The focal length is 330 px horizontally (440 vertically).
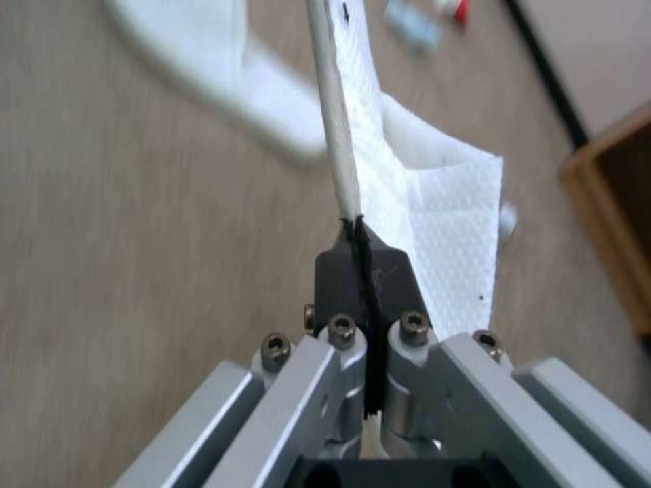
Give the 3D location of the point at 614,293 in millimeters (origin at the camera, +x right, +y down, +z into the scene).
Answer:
(802, 101, 920)

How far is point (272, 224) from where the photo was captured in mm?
371

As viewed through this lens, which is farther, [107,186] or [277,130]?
[277,130]

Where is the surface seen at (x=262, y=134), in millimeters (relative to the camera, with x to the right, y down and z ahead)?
(-78, -102, 405)

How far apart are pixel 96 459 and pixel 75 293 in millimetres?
94

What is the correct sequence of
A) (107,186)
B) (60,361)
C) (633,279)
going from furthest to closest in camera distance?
(633,279)
(107,186)
(60,361)

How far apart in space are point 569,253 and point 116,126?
0.967 metres

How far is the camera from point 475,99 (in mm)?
816

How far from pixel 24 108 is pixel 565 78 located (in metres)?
1.439

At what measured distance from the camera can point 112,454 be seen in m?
0.235

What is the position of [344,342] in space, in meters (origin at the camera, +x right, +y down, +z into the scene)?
(0.005, 0.020, 0.092)

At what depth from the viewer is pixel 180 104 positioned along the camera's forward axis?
1.165ft

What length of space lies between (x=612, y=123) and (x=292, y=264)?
1.254 metres

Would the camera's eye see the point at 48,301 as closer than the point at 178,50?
Yes

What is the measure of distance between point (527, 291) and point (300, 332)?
521 millimetres

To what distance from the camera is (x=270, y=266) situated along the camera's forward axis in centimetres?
35.3

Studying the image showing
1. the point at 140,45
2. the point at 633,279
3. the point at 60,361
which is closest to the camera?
the point at 60,361

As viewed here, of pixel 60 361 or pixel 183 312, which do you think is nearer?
pixel 60 361

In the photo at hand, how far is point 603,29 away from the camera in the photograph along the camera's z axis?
1.052m

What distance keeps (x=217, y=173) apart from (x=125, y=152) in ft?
0.280

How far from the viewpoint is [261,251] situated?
1.157 ft

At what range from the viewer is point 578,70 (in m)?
1.117

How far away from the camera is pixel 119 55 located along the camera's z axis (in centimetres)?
33.4
